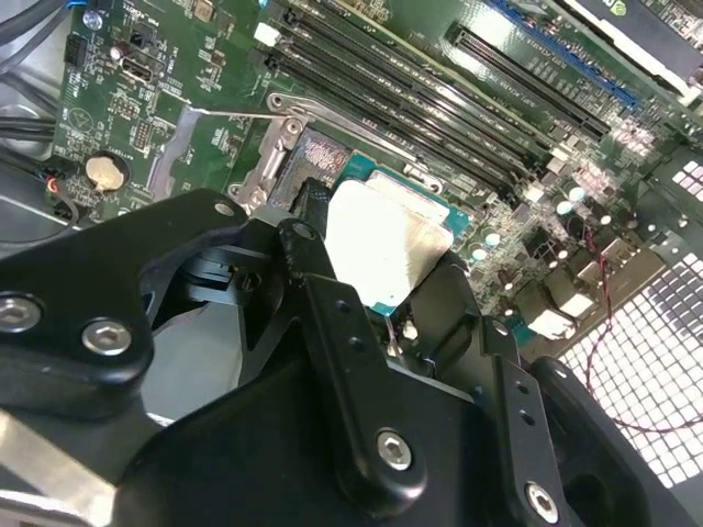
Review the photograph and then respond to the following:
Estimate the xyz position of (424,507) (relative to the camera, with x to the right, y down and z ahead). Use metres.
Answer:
(0.011, 0.036, 0.064)

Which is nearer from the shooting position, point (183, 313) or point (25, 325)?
point (25, 325)

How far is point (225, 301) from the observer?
0.10m

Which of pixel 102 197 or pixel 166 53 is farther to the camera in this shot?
pixel 102 197

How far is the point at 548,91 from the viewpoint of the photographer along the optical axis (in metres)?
0.20

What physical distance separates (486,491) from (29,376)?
0.225 feet

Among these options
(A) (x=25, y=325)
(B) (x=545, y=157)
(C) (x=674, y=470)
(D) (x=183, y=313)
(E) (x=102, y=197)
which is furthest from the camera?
(E) (x=102, y=197)

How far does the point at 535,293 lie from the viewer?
0.873 ft

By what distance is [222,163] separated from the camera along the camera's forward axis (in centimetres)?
23.4

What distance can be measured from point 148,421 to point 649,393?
22.7 cm

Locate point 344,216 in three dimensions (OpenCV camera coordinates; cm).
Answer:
(-0.2, -1.4, 13.8)

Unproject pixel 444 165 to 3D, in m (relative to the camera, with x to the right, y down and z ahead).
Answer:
(0.050, -0.051, 0.231)

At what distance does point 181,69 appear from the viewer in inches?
8.14

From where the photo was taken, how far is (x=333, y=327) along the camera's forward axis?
0.08m

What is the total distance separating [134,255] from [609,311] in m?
0.25

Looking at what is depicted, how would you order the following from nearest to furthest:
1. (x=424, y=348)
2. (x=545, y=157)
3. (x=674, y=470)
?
(x=424, y=348)
(x=674, y=470)
(x=545, y=157)

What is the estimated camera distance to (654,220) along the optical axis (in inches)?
9.18

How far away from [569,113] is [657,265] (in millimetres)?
94

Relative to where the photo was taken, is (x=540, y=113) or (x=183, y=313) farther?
(x=540, y=113)

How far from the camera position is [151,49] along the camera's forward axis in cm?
20.2

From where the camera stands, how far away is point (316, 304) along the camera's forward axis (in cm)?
8.3

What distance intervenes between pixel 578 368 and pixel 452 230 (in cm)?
15.9

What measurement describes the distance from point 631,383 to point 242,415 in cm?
22.0
